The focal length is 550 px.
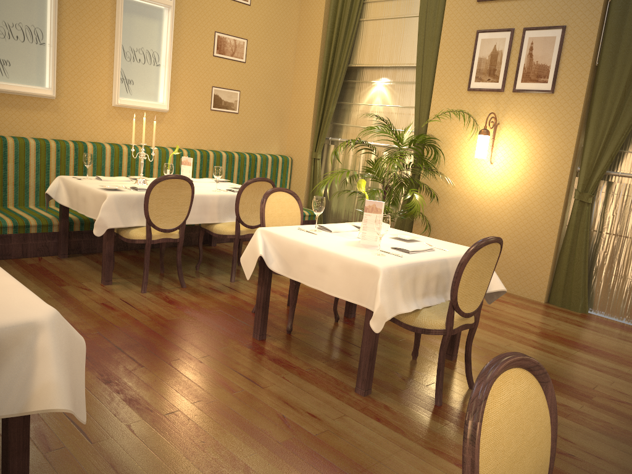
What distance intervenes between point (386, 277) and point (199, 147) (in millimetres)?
4648

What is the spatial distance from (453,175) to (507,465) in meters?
5.14

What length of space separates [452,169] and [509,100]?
0.93 m

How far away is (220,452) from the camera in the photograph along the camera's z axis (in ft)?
7.74

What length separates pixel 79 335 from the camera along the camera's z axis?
1880 millimetres

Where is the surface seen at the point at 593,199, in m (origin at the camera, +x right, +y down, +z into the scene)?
(2.64, -0.36, 5.20)

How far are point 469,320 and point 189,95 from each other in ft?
15.7

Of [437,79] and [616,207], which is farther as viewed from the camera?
[437,79]

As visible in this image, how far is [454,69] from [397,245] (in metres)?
3.28

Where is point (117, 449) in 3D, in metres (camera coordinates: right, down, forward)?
(-0.83, 0.89, 2.30)

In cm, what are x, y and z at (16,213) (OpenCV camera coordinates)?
(-277, -21, 506)

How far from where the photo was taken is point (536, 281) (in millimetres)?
5441

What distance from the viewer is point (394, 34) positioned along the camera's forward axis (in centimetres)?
664

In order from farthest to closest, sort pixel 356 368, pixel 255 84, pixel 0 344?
1. pixel 255 84
2. pixel 356 368
3. pixel 0 344

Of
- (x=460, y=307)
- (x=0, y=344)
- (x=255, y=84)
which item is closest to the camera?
(x=0, y=344)

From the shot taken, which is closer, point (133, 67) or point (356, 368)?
point (356, 368)

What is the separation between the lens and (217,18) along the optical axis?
6689 mm

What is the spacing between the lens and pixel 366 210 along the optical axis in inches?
131

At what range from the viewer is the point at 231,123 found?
7155 mm

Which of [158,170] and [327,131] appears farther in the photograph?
[327,131]

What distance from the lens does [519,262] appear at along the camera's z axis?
18.2 ft

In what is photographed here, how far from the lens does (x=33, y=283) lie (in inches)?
168

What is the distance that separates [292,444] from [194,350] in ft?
3.65
